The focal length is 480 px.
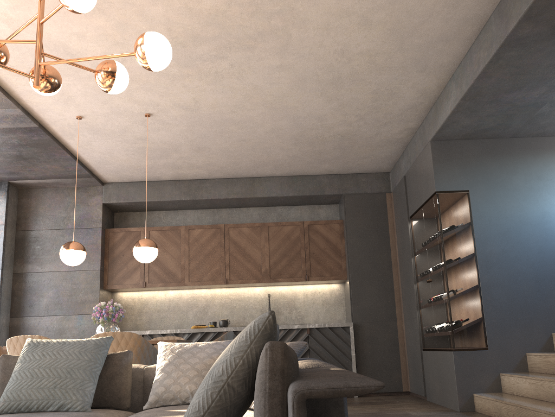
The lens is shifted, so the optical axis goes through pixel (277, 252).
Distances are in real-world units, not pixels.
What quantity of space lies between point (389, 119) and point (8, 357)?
4.24m

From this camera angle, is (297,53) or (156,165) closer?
(297,53)

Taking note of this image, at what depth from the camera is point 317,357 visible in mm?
6238

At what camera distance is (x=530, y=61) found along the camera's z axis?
3.70 m

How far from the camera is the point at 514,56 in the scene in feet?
11.9

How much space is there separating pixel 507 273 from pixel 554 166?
4.21ft

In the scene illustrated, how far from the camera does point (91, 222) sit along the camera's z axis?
669cm

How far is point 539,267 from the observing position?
4822 mm

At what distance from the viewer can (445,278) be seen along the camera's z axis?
482 cm

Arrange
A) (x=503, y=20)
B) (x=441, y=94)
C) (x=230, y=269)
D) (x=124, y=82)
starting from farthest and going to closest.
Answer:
(x=230, y=269)
(x=441, y=94)
(x=503, y=20)
(x=124, y=82)

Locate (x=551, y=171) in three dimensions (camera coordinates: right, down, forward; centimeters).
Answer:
(287, -85, 502)

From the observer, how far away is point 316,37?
3.78m

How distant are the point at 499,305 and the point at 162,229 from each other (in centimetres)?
444

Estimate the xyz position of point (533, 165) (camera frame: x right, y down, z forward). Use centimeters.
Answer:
(269, -91, 503)

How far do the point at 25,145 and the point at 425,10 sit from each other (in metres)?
4.39

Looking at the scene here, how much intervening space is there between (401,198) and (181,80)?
3.23 meters

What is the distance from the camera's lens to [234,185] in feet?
22.3

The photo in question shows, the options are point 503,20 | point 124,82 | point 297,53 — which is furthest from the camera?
point 297,53

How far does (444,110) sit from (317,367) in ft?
11.3

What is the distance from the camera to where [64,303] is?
647 centimetres

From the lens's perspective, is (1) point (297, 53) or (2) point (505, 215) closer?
(1) point (297, 53)

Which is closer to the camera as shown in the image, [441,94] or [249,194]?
[441,94]

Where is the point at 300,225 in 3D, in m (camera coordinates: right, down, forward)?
(0.33, -0.38, 6.82)
